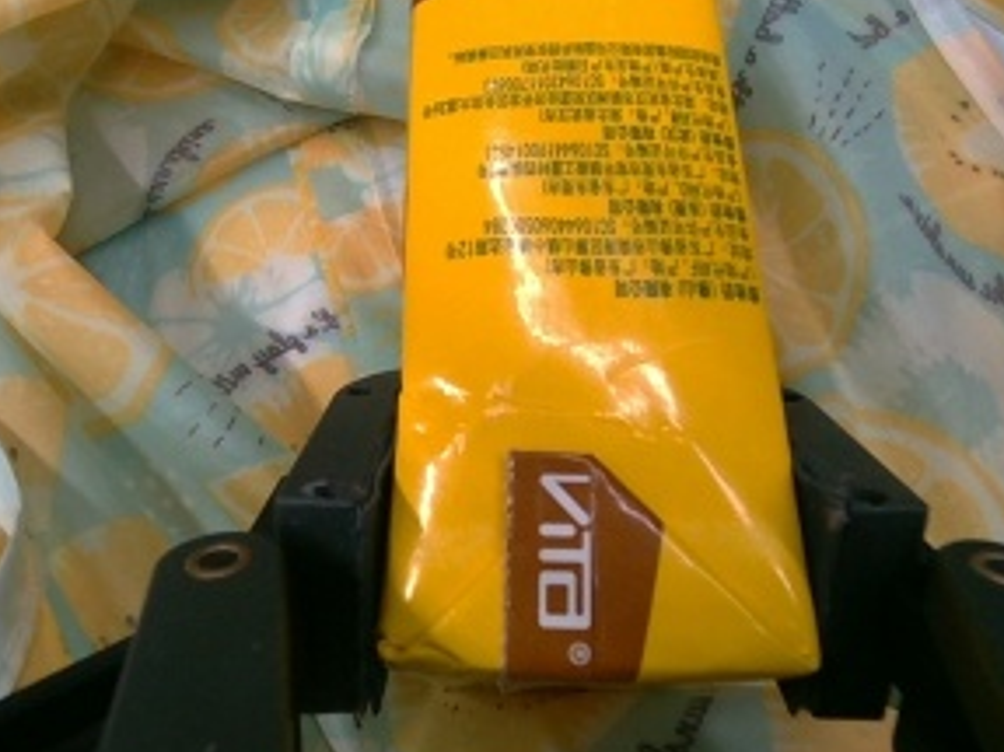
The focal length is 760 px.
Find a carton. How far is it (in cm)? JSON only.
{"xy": [589, 306], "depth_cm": 6.7}
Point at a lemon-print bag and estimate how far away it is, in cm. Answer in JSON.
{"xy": [12, 271], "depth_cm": 10.7}
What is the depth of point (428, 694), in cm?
11.5
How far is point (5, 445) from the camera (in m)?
0.10
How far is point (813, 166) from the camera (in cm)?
13.2
